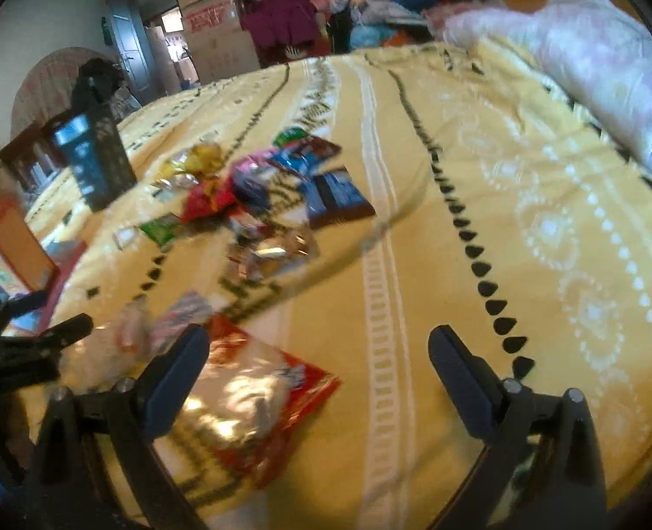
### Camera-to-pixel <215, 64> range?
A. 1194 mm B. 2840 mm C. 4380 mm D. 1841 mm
A

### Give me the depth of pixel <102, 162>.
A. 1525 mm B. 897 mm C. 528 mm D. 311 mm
D

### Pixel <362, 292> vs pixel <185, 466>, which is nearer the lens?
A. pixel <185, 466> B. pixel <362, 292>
A

